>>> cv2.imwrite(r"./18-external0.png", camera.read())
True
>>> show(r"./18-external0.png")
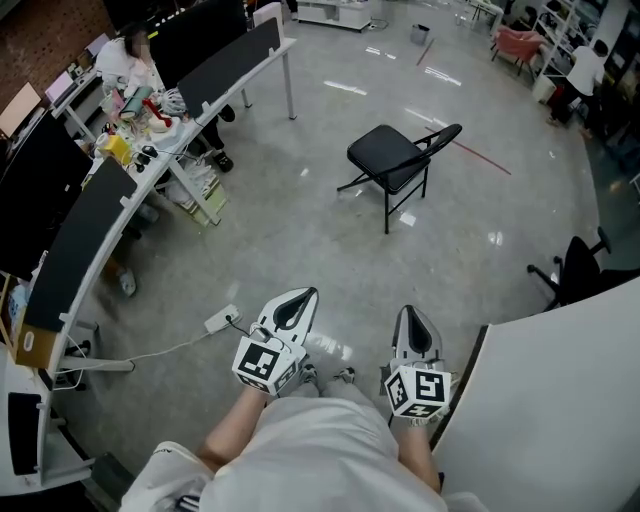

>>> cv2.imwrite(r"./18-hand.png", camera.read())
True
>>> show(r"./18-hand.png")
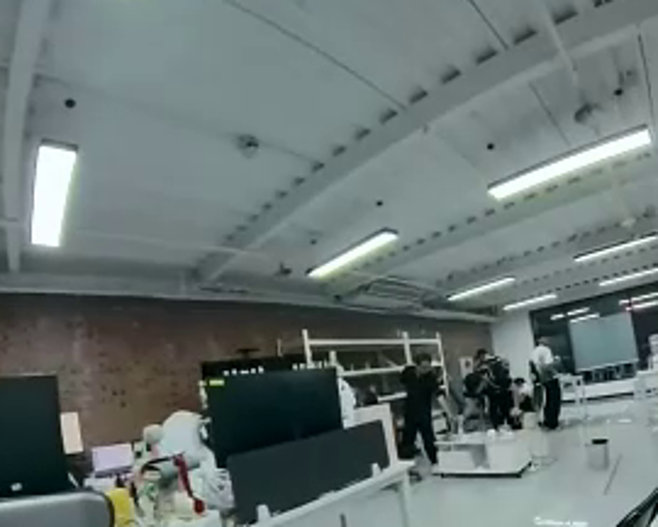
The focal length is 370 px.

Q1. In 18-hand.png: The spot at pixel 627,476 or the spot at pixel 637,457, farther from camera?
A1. the spot at pixel 637,457

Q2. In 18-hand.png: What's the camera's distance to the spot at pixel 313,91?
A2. approx. 227 centimeters

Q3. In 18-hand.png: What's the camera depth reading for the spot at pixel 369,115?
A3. approx. 250 centimeters

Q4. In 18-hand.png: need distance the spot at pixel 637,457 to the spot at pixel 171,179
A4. approx. 495 centimeters

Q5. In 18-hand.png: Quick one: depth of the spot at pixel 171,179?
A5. approx. 290 centimeters

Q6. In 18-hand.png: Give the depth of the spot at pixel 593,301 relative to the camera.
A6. approx. 484 centimeters

